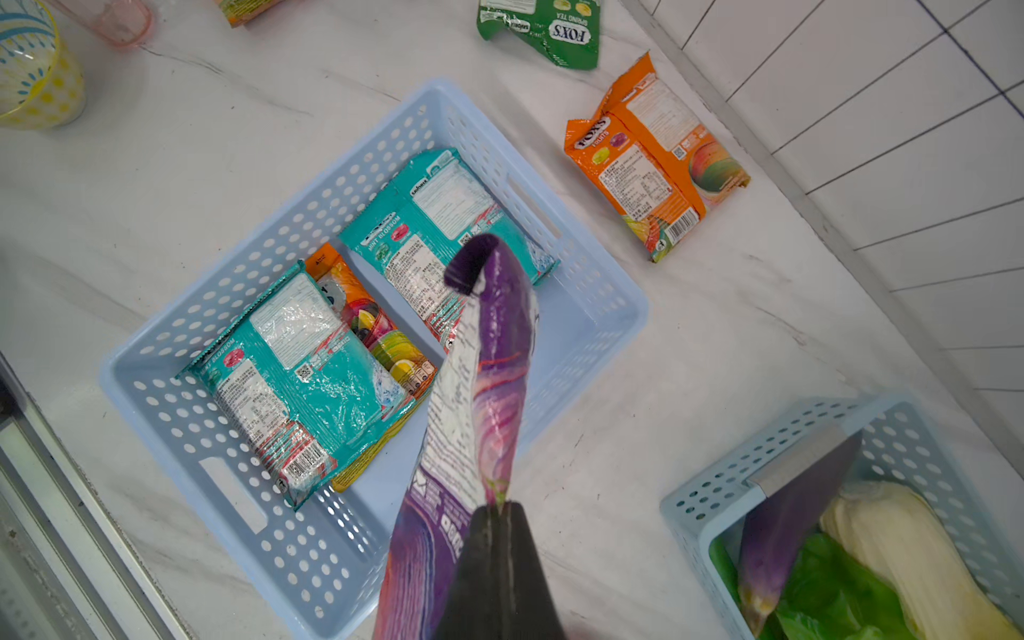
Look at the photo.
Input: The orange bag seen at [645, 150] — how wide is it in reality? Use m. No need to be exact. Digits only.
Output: 0.15
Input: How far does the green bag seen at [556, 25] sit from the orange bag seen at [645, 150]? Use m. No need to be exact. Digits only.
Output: 0.16
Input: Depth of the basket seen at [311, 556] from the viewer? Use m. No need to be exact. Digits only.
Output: 0.29
